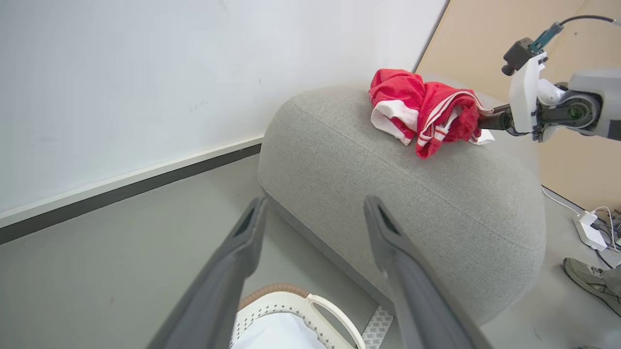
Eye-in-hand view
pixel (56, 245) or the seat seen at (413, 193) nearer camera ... The seat seen at (413, 193)
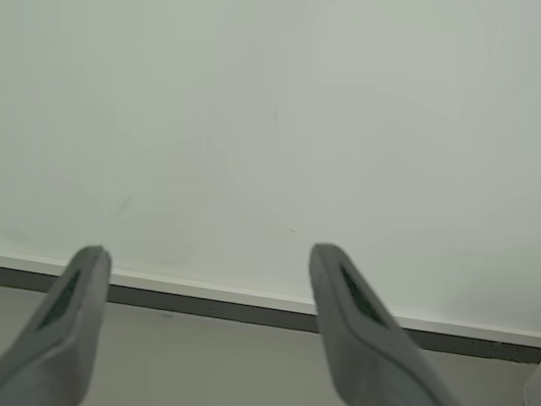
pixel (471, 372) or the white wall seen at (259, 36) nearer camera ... The white wall seen at (259, 36)
